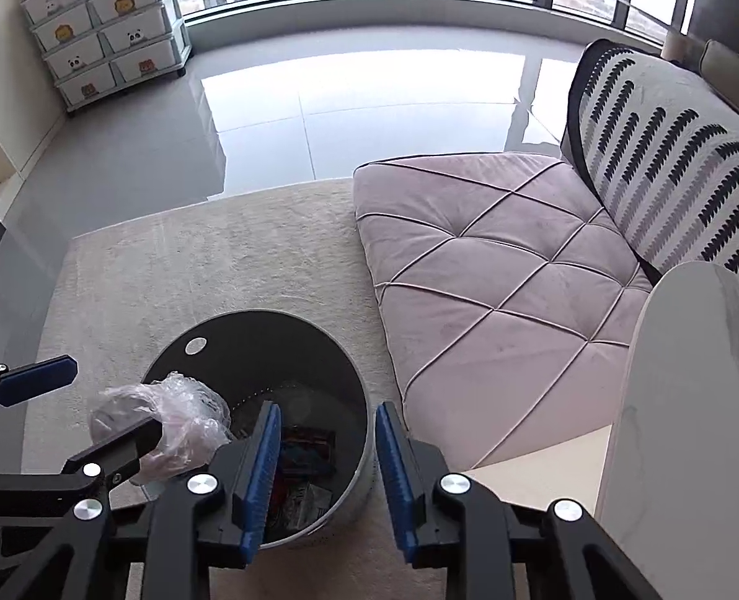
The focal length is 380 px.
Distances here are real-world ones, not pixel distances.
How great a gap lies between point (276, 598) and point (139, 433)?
18.47 inches

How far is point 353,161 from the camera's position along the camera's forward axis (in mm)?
960

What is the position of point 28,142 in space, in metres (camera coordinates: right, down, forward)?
(-1.461, -0.733, 1.060)

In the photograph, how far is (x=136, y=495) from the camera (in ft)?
1.58

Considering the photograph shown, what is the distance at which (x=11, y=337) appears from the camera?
2.136 ft

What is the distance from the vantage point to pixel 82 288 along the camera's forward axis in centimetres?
71.7

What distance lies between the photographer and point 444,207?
697mm

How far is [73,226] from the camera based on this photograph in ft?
2.83

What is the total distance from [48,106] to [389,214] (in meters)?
1.80

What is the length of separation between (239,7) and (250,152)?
1.37m

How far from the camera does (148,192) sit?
92.1 cm

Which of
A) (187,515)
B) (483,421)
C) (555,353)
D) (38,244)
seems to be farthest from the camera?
(38,244)

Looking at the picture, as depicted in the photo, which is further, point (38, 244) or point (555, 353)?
point (38, 244)

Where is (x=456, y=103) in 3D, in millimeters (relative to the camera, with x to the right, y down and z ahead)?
(318, -687, 1187)

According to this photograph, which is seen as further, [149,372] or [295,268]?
[295,268]

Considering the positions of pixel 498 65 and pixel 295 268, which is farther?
pixel 498 65

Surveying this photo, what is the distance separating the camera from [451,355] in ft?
1.74

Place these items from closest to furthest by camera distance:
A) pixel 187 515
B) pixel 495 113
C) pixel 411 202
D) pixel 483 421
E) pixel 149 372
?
pixel 187 515, pixel 149 372, pixel 483 421, pixel 411 202, pixel 495 113

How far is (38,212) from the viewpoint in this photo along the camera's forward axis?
3.015 feet

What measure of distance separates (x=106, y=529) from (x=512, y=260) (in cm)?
65.6

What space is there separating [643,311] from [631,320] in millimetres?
427

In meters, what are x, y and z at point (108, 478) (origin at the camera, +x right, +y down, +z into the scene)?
(-0.097, 0.067, 0.107)

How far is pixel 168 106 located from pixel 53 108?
0.75m
